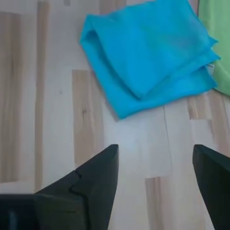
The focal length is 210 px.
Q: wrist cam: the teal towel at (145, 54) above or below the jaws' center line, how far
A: Approximately 33 mm up.
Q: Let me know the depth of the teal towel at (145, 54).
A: 310 mm or so.
